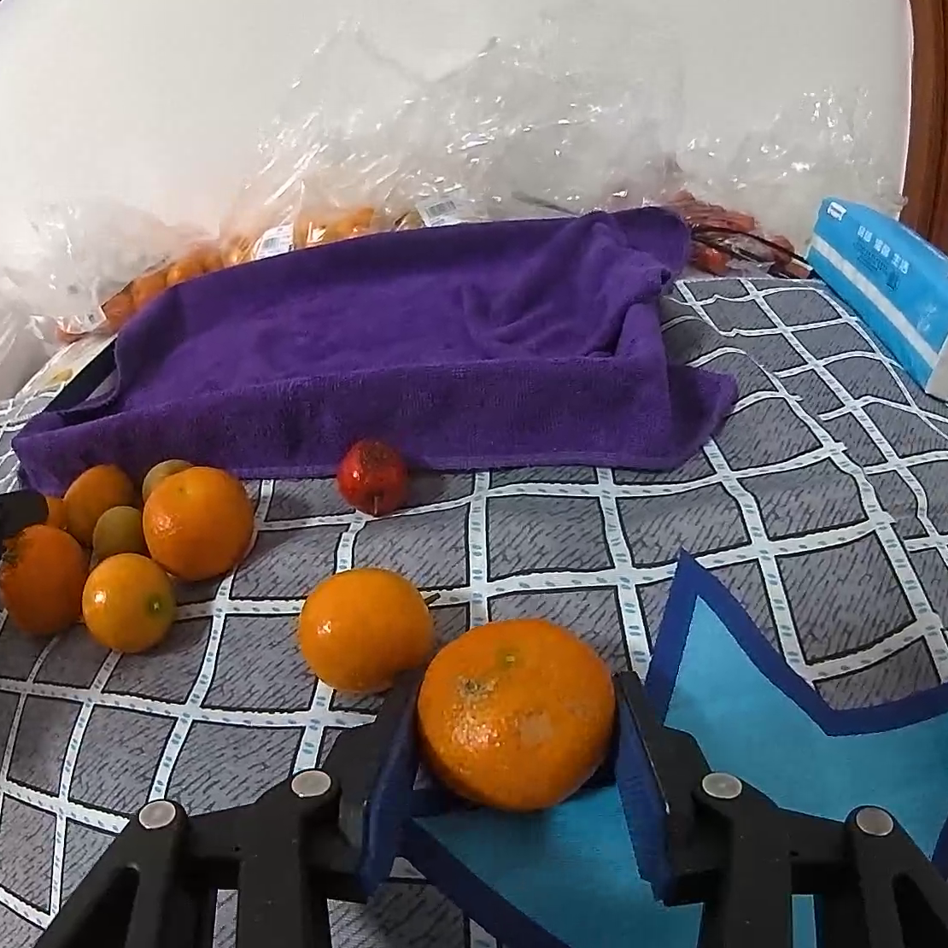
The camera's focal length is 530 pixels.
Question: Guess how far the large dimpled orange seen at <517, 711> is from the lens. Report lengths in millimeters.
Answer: Around 94 mm

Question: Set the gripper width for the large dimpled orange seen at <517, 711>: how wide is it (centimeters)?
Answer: Around 3.9 cm

